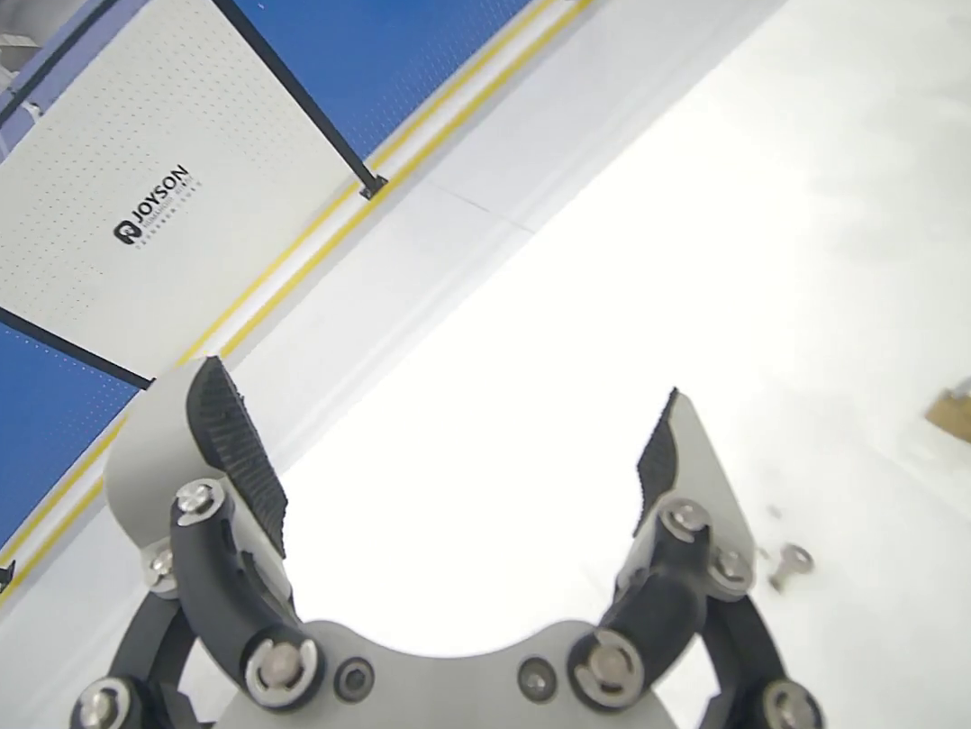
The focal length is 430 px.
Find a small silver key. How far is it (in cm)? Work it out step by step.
Position in the image: (794, 559)
Opposite edges: (769, 576), (807, 552)
Size in the image = sqrt((807 - 769)^2 + (576 - 552)^2) = 45 px
True size: about 2.9 cm
Distance = focal length * true size / size in the image = 430 * 2.9 / 45 = 27.7 cm
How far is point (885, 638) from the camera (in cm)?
22.6
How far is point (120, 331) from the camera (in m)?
1.945
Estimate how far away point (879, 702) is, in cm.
21.5
